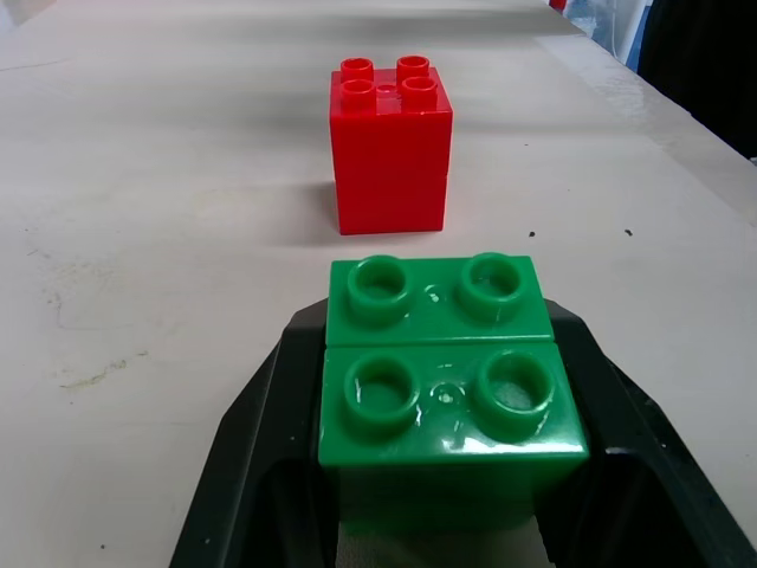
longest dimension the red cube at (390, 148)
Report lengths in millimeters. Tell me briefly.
Around 48 millimetres, longest side.
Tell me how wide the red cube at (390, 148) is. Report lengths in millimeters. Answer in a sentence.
My estimate is 30 millimetres.
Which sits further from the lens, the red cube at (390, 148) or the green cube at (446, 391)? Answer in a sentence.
The red cube is deeper.
